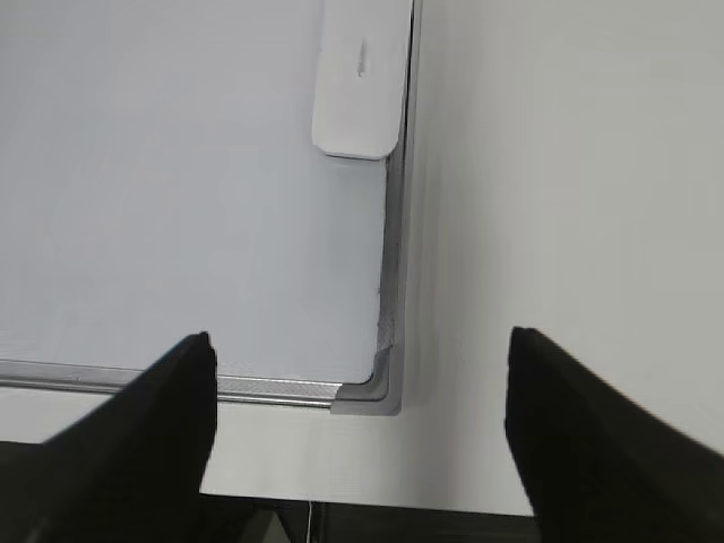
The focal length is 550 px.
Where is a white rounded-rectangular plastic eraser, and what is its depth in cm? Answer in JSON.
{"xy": [365, 33], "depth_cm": 42.0}
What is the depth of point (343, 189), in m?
0.41
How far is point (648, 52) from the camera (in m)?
0.43
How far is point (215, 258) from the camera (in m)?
0.41
